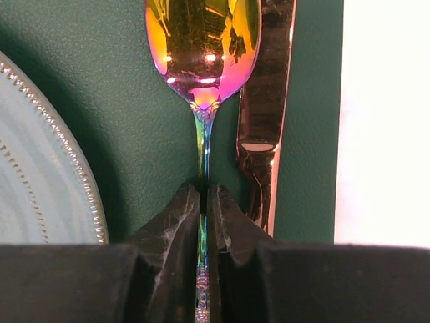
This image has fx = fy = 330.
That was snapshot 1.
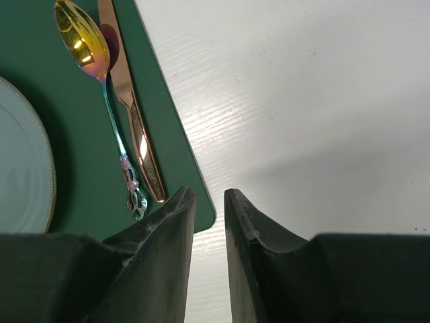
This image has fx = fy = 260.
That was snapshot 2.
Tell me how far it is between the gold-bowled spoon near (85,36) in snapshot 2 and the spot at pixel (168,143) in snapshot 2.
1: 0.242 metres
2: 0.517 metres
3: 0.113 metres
3: 0.113 metres
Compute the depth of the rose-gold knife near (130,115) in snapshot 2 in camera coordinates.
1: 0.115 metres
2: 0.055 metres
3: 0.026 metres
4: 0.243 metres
4: 0.243 metres
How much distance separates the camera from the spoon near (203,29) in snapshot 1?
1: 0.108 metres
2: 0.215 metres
1: 0.108 metres
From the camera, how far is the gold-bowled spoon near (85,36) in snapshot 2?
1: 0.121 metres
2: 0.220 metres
2: 0.220 metres
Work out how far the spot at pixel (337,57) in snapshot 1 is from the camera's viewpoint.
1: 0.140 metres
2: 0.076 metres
1: 0.140 metres
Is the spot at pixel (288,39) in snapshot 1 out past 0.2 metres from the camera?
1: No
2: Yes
1: No
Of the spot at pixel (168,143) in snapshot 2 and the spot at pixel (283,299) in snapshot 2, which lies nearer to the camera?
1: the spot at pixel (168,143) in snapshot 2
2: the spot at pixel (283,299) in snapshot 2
2: the spot at pixel (283,299) in snapshot 2
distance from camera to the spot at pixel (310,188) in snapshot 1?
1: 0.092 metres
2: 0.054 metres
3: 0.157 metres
3: 0.157 metres
